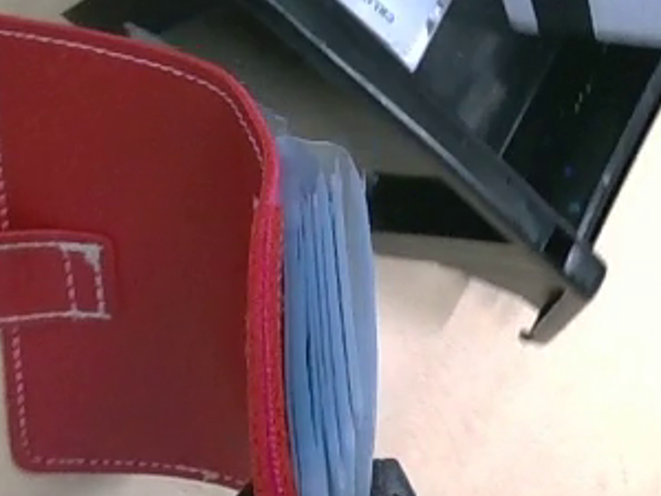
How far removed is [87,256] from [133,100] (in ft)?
0.12

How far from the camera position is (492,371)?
27.7 centimetres

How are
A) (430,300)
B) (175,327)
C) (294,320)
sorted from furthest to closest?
(430,300), (175,327), (294,320)

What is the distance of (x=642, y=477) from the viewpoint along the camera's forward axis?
32.2cm

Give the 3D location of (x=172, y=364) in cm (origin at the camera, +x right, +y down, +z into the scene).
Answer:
(-3.3, 2.5, 18.2)

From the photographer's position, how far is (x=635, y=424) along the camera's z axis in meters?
0.32

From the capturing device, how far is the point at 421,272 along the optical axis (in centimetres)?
26.0

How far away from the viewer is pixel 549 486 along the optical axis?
11.63 inches

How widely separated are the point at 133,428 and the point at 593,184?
0.476 feet

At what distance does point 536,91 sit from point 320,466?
20.6 cm

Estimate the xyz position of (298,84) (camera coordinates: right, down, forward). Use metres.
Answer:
(-0.006, -0.032, 0.176)

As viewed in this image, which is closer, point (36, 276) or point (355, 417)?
point (355, 417)

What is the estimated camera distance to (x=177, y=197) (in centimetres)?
16.3

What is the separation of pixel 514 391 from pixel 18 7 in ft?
0.61

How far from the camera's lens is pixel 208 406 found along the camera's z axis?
185 millimetres

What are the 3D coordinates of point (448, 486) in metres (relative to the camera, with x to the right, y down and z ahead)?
(0.038, 0.077, 0.271)

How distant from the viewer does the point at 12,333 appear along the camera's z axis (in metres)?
0.19

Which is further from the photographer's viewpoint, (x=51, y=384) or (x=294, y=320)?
(x=51, y=384)

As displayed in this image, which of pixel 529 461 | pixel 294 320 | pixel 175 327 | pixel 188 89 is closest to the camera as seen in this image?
pixel 294 320

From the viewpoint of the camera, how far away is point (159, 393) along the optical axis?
7.37 inches

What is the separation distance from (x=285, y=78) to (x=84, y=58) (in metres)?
0.04

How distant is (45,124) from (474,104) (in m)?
0.13

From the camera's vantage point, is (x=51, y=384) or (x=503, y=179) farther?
(x=51, y=384)
